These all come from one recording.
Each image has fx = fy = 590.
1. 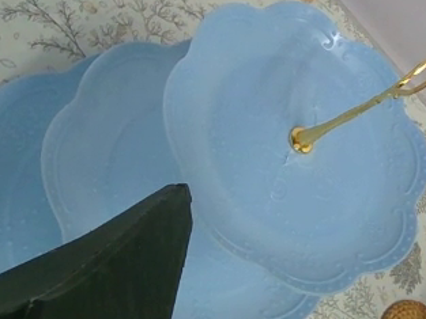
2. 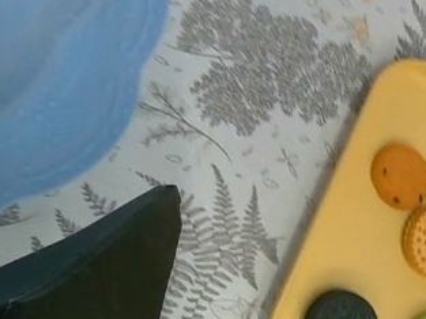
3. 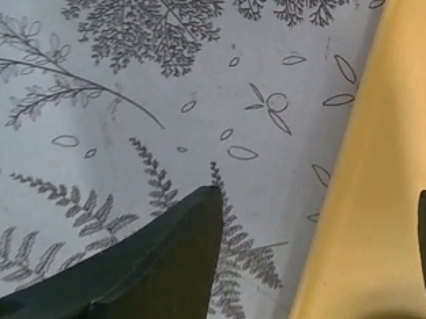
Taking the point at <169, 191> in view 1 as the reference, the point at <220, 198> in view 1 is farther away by 126 millimetres.
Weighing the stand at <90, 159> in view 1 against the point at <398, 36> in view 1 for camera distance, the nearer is the stand at <90, 159> in view 1.
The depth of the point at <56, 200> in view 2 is 340 millimetres.
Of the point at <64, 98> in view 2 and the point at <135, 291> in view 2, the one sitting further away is the point at <64, 98> in view 2.
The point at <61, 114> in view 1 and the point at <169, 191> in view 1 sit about 209 millimetres from each other.
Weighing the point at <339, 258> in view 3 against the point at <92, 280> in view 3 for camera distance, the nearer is the point at <92, 280> in view 3.
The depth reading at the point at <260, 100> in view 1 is 298 millimetres.
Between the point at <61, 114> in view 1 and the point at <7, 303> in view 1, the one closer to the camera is the point at <7, 303> in view 1.
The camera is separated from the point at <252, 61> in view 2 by 369 millimetres.
